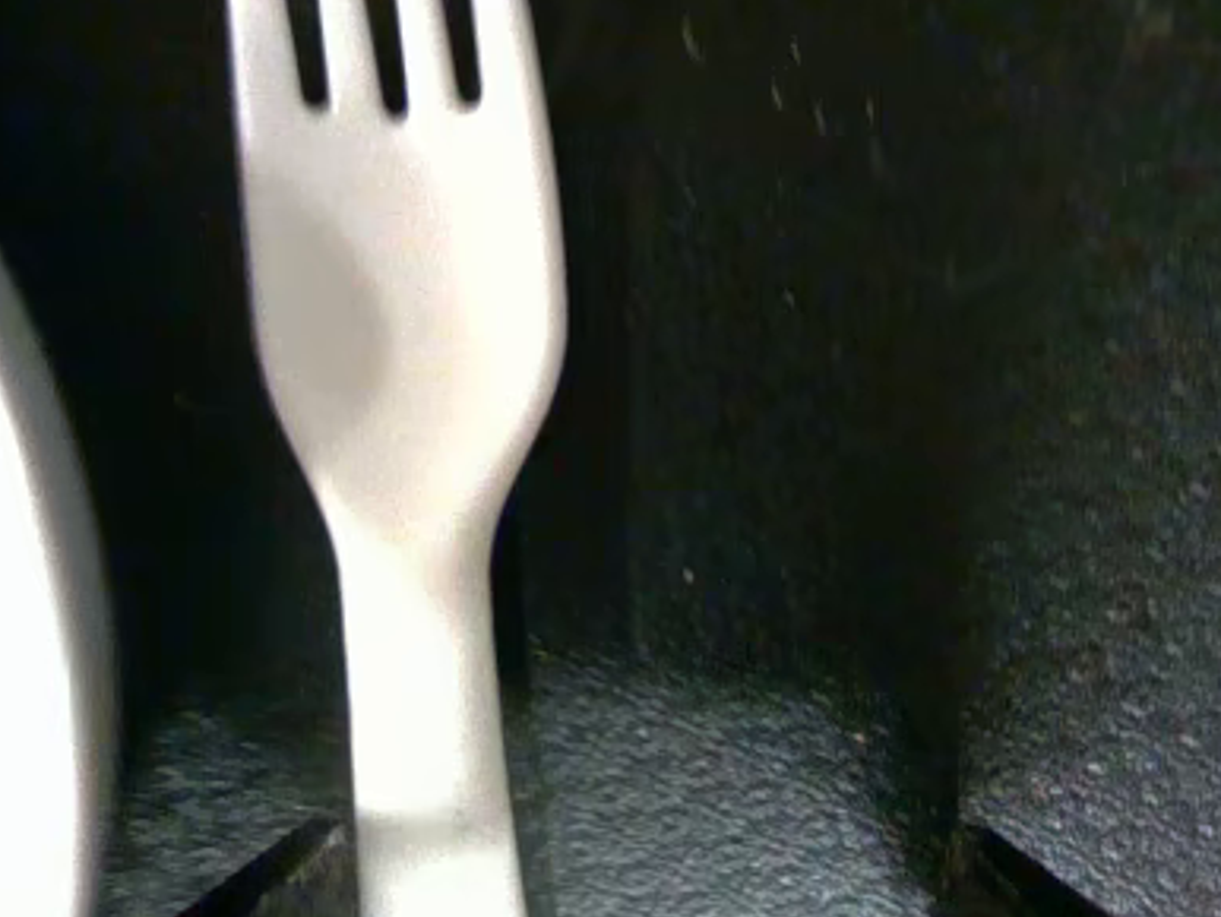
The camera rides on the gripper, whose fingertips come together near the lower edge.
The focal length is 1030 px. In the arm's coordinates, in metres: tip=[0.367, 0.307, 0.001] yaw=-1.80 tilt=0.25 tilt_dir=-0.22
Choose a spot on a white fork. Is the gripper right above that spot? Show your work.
White fork: at (396, 203)
Where the gripper would land: (644, 832)
Error right in the picture: about -0.021 m
Error up in the picture: about 0.061 m
Picture right, in the arm's axes = (cos(yaw), sin(yaw)) = (cos(-1.80), sin(-1.80)) = (-0.227, -0.974)
Picture up, in the arm's axes = (-sin(yaw), cos(yaw)) = (0.974, -0.227)
Move = error right * picture right + error up * picture up = -0.021 * (-0.227, -0.974) + 0.061 * (0.974, -0.227) = (0.064, 0.007) m
Goal = tip + move = (0.367, 0.307) + (0.064, 0.007) = (0.431, 0.314) m
Length of the move = sqrt(0.064^2 + 0.007^2) = 0.064 m
Lined up (within 0.02 m)? 0.064 >= 0.02, so no
